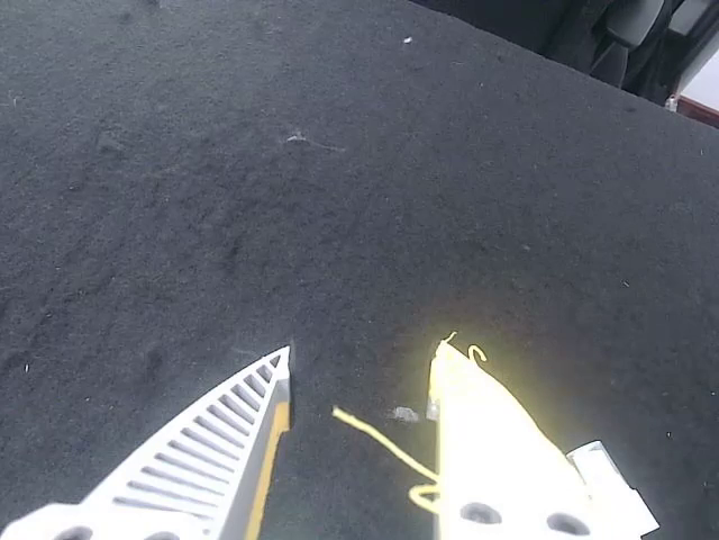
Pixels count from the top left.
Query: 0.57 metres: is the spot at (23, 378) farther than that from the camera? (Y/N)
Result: N
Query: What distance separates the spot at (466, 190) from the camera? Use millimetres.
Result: Approx. 346 millimetres
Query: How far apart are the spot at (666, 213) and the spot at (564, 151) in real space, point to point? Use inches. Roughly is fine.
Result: Approx. 3 inches
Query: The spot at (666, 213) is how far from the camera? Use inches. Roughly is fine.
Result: Approx. 14 inches
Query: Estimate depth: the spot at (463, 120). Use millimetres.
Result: Approx. 385 millimetres
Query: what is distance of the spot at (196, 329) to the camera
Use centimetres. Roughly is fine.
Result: Approx. 26 centimetres
